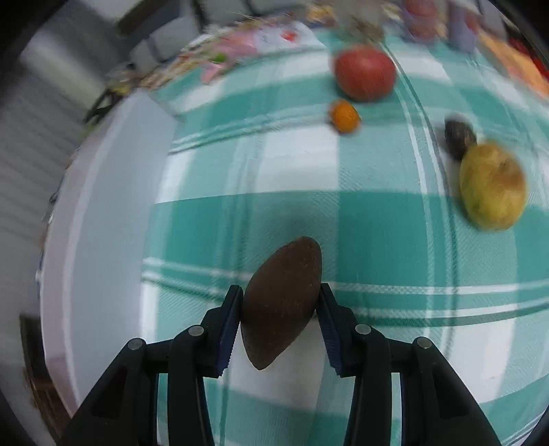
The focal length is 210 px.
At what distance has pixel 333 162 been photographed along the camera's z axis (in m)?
0.171

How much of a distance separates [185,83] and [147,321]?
459mm

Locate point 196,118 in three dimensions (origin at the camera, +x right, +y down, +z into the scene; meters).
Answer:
(-0.124, -0.178, 0.270)

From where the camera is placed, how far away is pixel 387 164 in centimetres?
15.3

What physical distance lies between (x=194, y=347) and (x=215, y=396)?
0.449 feet

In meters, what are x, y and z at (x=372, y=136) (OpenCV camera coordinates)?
(0.086, -0.091, 0.164)

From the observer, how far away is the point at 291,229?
0.168 m

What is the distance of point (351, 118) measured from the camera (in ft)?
0.503

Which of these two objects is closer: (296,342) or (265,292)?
(265,292)

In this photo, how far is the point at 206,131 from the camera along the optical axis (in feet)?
0.815

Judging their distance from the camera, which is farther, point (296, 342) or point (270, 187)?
point (270, 187)

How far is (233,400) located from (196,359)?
0.129m

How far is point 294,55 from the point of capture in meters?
0.246

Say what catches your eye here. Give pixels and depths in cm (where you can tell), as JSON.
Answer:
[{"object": "little tangerine", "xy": [344, 116], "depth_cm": 15.5}, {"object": "yellow-green pear", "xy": [492, 186]}, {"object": "red apple", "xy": [364, 73], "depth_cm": 13.6}]

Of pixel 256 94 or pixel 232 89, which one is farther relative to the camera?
pixel 232 89

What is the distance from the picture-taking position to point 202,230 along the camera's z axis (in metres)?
0.199

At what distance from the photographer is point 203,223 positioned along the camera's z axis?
0.201 m

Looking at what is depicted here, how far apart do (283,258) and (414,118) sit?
0.190 metres
